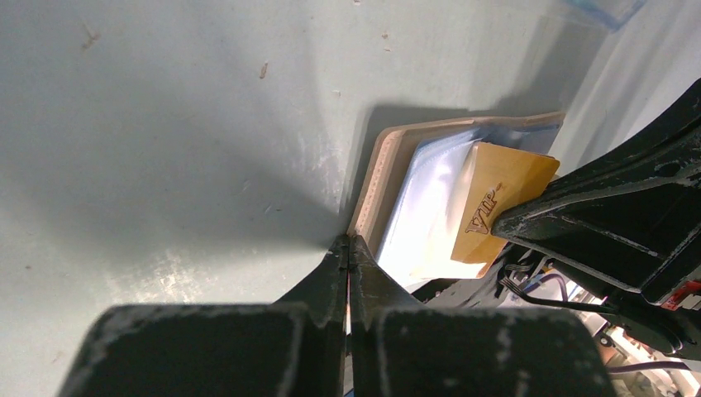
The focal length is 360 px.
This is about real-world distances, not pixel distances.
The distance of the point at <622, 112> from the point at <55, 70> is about 37.1 cm.
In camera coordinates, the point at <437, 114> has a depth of 14.4 cm.
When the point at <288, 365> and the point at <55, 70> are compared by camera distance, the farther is the point at <55, 70>.
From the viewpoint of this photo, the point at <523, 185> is 18.3 cm away.
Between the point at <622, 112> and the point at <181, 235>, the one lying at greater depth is the point at <622, 112>.
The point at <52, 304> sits 8.9 cm from the camera.
